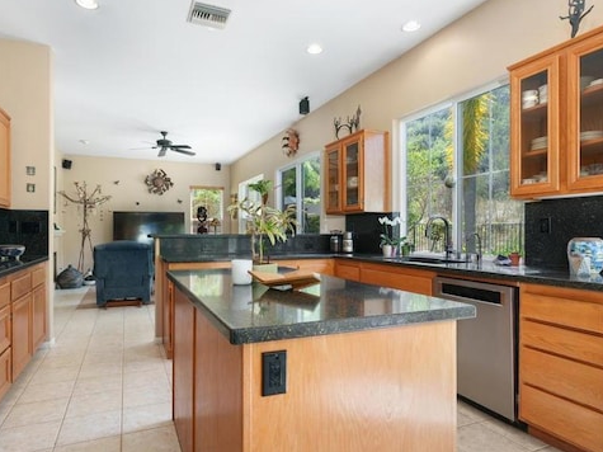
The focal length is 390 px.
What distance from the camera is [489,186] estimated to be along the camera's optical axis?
320 cm

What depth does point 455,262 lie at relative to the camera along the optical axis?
3.15m

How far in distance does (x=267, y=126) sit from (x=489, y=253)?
14.0ft

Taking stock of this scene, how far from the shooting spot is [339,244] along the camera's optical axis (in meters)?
4.79

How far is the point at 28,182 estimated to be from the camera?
139 inches

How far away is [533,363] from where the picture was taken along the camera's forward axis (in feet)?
7.13

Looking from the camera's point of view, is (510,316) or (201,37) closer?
(510,316)

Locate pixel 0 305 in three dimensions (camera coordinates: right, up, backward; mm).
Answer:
(-1866, -491, -2305)

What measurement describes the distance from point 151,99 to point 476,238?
4219 millimetres

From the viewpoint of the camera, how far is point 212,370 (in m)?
1.25

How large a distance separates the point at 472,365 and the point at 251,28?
3.09 m

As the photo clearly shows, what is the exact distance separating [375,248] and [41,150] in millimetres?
3504

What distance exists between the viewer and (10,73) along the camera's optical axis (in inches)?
136

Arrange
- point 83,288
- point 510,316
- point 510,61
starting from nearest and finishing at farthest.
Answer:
point 510,316 → point 510,61 → point 83,288

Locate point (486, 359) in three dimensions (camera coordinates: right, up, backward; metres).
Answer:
(1.11, -0.81, -2.43)

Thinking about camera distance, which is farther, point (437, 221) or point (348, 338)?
point (437, 221)

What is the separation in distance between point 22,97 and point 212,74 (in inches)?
73.2

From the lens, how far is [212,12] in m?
3.04

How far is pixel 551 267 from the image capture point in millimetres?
2584

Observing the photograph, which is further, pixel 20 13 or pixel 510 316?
pixel 20 13

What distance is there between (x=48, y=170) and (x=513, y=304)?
3979 millimetres

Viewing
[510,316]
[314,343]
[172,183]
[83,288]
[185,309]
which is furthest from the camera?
[172,183]

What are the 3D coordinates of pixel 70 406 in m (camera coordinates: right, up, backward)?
(-1.53, -1.19, -2.48)
